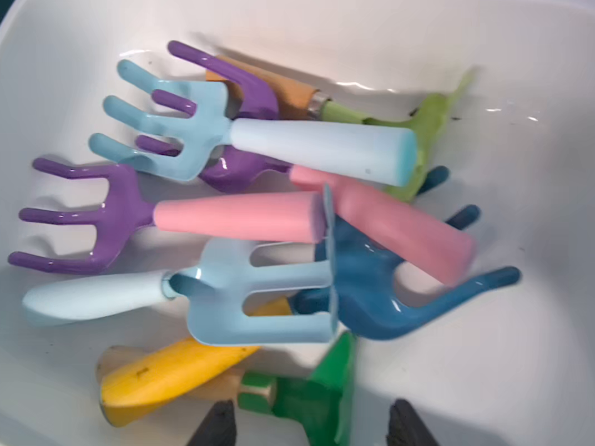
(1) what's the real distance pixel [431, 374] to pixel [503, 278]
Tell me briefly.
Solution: Best guess: 5.9 centimeters.
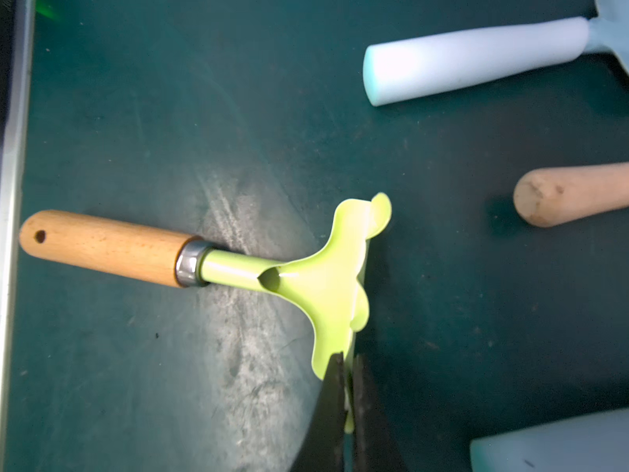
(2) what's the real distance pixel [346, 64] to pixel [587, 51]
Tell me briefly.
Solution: Best guess: 12.8 centimeters.
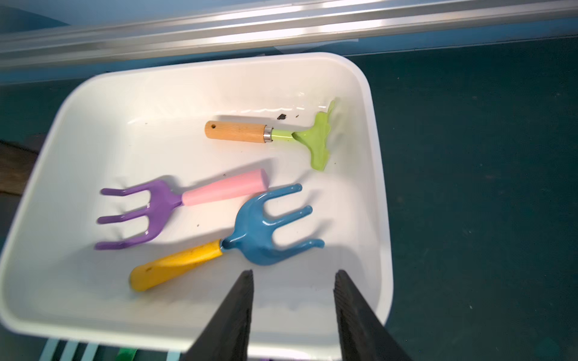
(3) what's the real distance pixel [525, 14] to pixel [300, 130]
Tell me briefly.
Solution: Best guess: 25.9 centimeters.
